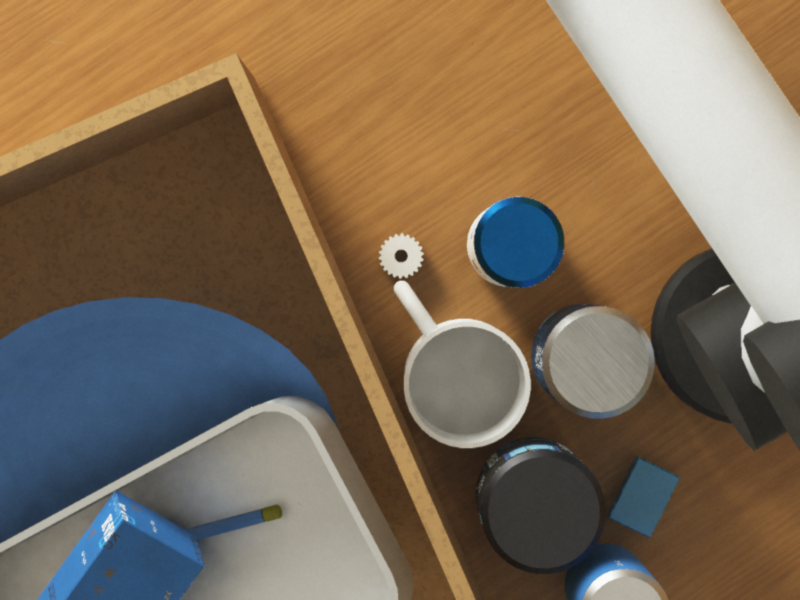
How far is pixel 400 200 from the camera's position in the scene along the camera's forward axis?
1466mm

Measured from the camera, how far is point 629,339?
1345 millimetres

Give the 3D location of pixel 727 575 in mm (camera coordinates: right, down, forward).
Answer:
(209, 176, 1469)

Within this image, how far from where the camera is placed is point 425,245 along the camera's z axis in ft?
4.81

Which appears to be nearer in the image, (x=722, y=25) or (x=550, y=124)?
(x=722, y=25)

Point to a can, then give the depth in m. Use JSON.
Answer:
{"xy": [593, 360], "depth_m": 1.345}

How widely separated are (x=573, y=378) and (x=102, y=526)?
0.28 m

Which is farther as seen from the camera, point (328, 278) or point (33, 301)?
point (33, 301)

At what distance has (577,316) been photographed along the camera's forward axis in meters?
1.35

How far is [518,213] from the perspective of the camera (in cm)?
133.2

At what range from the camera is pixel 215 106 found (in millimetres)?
1426

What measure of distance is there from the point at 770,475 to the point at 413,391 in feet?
0.77

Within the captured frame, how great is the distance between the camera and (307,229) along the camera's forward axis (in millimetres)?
1297

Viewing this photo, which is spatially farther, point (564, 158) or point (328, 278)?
point (564, 158)

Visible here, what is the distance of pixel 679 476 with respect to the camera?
1468mm

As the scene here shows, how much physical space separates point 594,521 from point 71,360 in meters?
0.32

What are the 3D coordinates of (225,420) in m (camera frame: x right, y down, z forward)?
(-0.103, 0.071, 1.360)

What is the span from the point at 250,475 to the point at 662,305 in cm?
28.5
